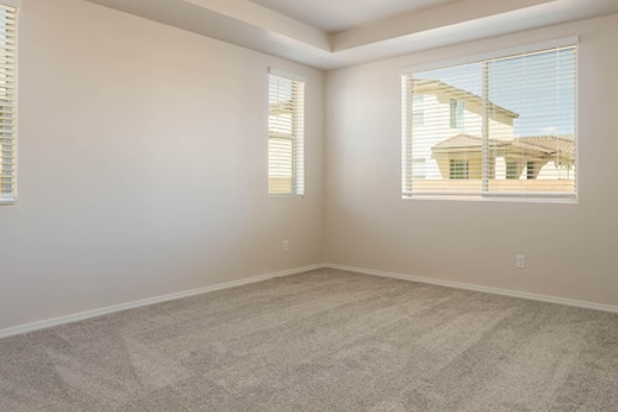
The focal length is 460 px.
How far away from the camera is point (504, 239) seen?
4.50 meters

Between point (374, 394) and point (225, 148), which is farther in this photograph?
point (225, 148)

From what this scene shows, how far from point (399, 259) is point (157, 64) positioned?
330cm

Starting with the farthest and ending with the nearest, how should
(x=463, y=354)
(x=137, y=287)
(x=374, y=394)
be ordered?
(x=137, y=287) > (x=463, y=354) > (x=374, y=394)

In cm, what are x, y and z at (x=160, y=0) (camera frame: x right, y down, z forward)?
(-119, -166, 374)

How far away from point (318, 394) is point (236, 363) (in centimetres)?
65

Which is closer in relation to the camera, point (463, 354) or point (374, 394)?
point (374, 394)

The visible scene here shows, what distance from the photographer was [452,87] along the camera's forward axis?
4.88 meters

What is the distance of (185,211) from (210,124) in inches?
36.4

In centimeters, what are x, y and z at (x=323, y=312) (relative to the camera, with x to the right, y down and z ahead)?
(13, 91, 400)

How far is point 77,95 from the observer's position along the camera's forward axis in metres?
3.78

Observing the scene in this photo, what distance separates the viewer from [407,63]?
5188 millimetres

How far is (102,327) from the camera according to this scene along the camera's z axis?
3.64 meters

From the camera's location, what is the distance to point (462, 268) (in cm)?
482

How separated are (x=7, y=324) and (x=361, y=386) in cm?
265

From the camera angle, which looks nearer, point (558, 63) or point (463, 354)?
point (463, 354)

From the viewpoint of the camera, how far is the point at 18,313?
3.55m

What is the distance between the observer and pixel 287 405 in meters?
2.33

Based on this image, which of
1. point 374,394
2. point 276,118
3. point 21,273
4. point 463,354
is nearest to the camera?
point 374,394

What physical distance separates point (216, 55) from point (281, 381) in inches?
135

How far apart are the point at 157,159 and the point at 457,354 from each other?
10.1ft

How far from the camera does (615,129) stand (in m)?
3.80

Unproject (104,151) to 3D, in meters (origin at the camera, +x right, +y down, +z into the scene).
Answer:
(-1.72, -0.46, 3.97)
